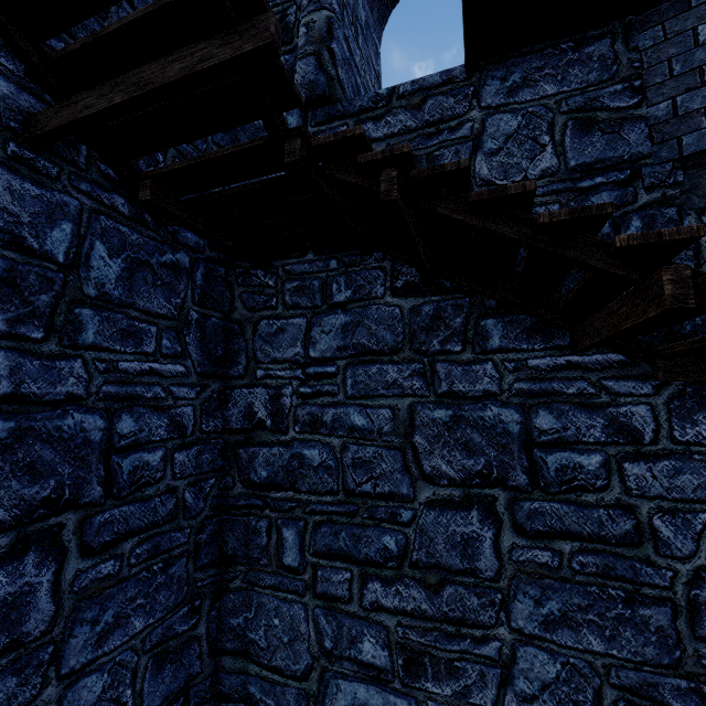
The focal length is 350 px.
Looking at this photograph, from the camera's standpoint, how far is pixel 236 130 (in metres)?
4.73

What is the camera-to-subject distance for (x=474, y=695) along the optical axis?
10.4 feet

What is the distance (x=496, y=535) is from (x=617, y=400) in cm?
161

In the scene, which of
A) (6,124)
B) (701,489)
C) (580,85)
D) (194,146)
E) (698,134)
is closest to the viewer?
(6,124)

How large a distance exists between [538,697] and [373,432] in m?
2.61

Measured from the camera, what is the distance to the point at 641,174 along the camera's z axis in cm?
318

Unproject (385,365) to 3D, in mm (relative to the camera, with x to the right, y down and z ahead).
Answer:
(350, 136, 3793)

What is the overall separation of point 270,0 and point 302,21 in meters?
1.11

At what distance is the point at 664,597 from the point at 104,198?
575 centimetres

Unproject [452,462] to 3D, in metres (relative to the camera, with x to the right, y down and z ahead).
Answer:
(0.98, 1.07, 3.46)

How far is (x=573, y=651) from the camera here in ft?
9.75

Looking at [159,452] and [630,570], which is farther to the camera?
[159,452]

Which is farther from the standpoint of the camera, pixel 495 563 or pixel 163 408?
pixel 163 408

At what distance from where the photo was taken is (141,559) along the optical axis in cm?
329

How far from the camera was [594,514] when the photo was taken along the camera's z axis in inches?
119

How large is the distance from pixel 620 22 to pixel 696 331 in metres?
3.03

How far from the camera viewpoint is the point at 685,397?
9.53 feet

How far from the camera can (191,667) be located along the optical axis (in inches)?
148

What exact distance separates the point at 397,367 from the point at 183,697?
4076 millimetres

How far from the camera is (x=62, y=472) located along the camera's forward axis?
107 inches

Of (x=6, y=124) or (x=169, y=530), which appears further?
(x=169, y=530)

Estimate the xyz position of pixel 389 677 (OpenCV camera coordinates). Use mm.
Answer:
(360, 3162, 3436)

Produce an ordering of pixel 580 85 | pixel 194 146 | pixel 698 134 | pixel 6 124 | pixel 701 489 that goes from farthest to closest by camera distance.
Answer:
pixel 194 146 > pixel 580 85 > pixel 698 134 > pixel 701 489 > pixel 6 124
